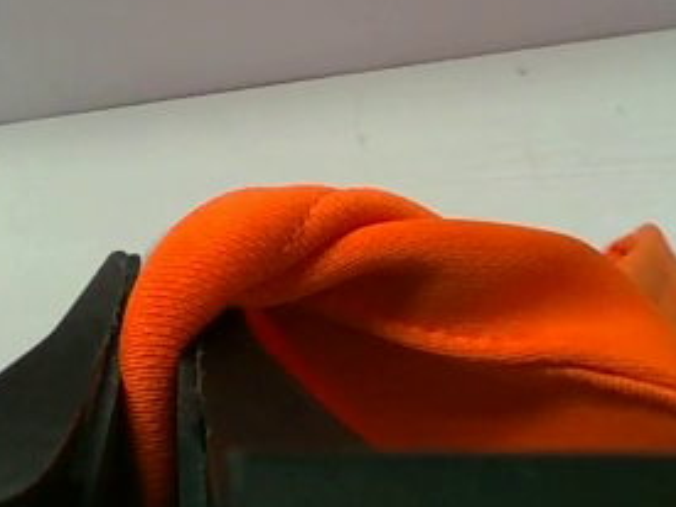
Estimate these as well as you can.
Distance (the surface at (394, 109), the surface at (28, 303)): 34.7 cm
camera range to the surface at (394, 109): 77.8 cm
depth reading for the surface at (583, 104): 72.7 cm
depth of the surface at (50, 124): 89.4 cm
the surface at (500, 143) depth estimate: 73.2 cm
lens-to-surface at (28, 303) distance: 80.0 cm
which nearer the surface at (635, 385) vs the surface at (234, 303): The surface at (234, 303)
